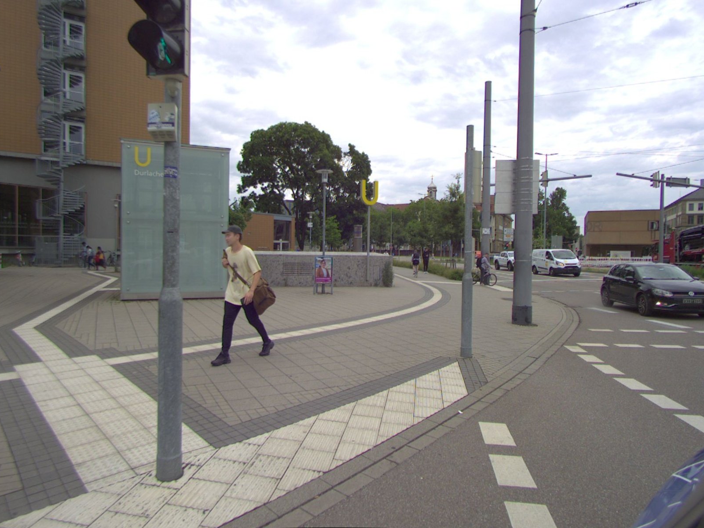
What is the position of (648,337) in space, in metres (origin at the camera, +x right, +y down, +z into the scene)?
(5.75, 1.37, 8.73)

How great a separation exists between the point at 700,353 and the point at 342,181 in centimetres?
5348

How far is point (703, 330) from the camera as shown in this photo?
9.53 metres

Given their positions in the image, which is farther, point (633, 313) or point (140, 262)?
point (633, 313)

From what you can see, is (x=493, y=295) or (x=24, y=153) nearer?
(x=493, y=295)

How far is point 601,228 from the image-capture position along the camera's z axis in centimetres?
6452

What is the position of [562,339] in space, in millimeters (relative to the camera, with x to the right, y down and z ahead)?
(4047, 1388, 8582)

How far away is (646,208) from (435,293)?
59.9 meters

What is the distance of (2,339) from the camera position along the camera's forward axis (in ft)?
21.5

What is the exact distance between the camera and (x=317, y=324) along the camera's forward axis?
8.79m

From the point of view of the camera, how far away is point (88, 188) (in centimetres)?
3237

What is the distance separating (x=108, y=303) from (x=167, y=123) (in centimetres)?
951

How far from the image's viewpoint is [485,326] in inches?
371

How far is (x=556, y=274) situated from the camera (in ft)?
107

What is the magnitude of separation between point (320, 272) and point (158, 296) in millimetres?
5262

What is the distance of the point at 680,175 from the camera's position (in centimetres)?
2603

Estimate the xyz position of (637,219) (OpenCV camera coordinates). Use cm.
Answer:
(3987, -601, 6264)

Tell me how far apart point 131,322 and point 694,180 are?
30591 mm

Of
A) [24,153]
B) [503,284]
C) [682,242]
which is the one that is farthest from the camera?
[682,242]

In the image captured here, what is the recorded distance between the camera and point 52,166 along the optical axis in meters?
30.8

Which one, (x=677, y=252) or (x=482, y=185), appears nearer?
(x=482, y=185)

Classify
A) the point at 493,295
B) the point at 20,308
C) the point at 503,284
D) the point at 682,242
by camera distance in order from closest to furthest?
the point at 20,308 → the point at 493,295 → the point at 503,284 → the point at 682,242

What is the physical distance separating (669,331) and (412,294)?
25.3ft
